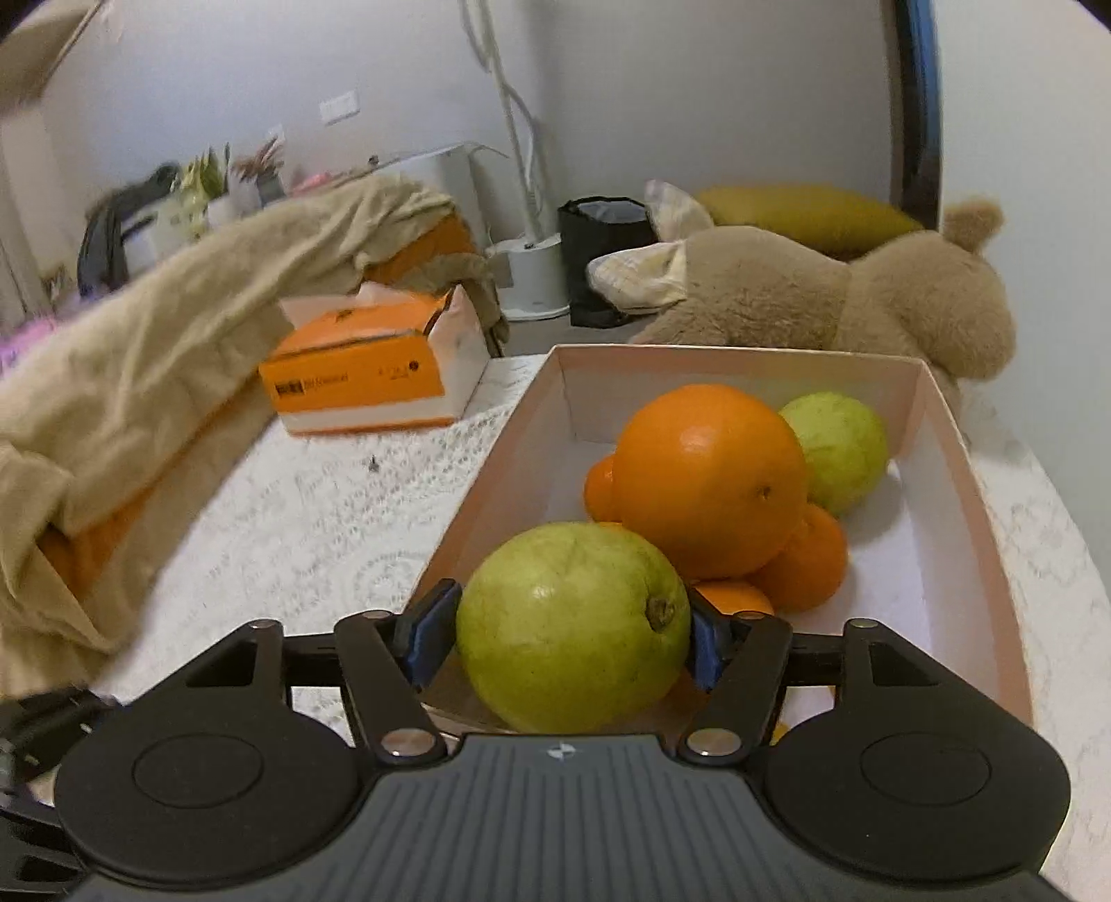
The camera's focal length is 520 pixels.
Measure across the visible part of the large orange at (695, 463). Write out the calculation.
True size ≈ 6.7 cm
Endpoints: (636, 412), (785, 542)
Size in pixels = √((785 - 636)² + (542 - 412)²) = 198 px
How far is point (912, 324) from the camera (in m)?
0.214
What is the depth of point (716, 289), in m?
0.255
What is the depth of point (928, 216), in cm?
140.7
